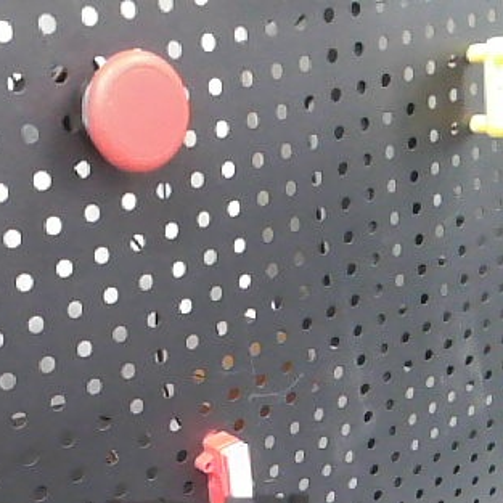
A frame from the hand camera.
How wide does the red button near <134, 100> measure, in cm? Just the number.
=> 3.7
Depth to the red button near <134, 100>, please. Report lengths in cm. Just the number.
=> 25.8
